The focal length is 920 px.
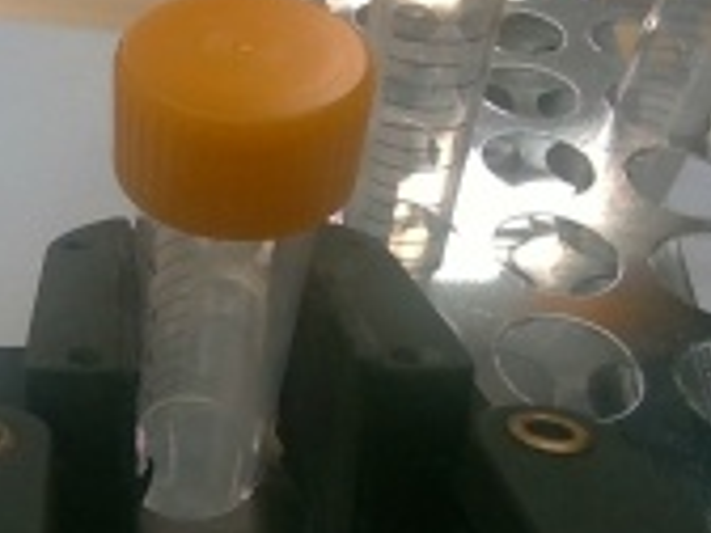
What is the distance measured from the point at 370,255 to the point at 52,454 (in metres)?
0.041

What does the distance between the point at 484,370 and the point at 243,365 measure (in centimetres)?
5.3

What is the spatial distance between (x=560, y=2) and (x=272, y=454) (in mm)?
146

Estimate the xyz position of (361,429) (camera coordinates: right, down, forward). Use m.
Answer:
(0.000, 0.014, 0.078)

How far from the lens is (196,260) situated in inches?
2.89

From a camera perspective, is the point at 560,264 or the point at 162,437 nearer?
the point at 162,437

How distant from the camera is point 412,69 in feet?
0.401

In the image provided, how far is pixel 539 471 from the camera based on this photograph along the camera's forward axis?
7.2 centimetres

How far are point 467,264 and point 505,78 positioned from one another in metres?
0.060

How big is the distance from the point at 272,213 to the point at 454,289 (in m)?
0.074

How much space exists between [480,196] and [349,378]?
0.083 meters

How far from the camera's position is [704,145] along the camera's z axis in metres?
0.177

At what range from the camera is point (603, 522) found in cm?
6.7

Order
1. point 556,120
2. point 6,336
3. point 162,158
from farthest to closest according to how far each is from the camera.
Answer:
point 6,336 → point 556,120 → point 162,158

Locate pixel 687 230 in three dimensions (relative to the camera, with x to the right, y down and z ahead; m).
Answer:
(0.050, -0.005, 0.159)

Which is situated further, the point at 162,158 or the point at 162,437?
the point at 162,437

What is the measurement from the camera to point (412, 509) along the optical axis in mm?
82

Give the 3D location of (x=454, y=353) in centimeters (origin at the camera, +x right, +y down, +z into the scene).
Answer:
(0.8, 0.7, 8.2)

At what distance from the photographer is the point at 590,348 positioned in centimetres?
13.7

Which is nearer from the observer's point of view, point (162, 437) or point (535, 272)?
point (162, 437)

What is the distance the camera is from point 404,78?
0.123 meters

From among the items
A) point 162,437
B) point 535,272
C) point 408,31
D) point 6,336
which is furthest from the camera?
point 6,336

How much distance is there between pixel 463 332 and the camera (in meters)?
0.135
